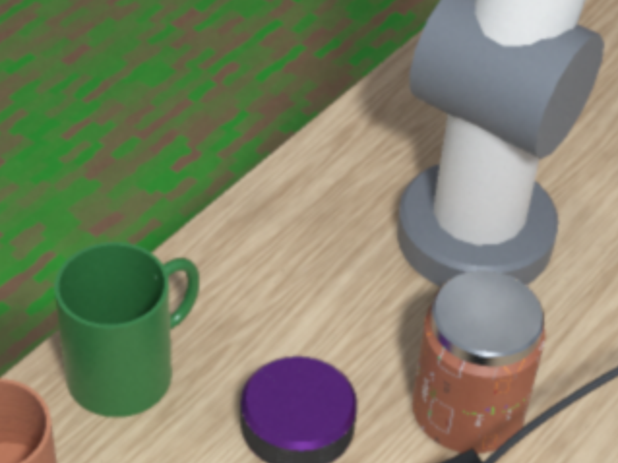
Straight-line distance, the mug @ x=119, y=353 to the can @ x=299, y=413 in centimetres? Roughly is fine. Number only.
14
I want to know how far pixel x=90, y=305 is from pixel x=57, y=109. Answer in centimetres. Roughly is fine. Number only.
137
Now determine: pixel x=45, y=314 or pixel x=90, y=305, which is farther from the camera?
pixel x=45, y=314
How far is it from pixel x=136, y=297 over to pixel x=64, y=231 in centimetres? Roughly is fine. Number only.
117
From this vantage point, how far off is the can @ x=299, y=413 in centimetres? Roughly is fine. Number only.
109
Can you estimate how far pixel x=450, y=229 is from pixel x=485, y=450 in centimetres? Roughly is fine. Number only.
19
What's the distance from my viewpoint to pixel x=57, y=109 in centimetres? Roughly is fine. Number only.
246
